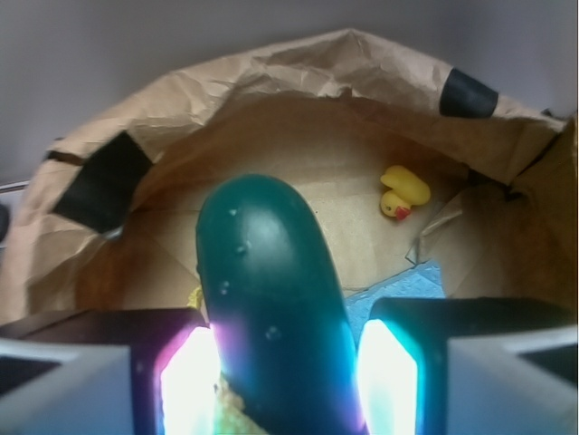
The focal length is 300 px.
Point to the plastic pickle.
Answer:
(271,300)

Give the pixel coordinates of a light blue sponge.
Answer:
(407,285)

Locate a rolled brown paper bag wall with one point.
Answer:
(299, 62)

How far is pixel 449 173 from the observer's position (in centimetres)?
20.2

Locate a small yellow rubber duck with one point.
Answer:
[403,189]
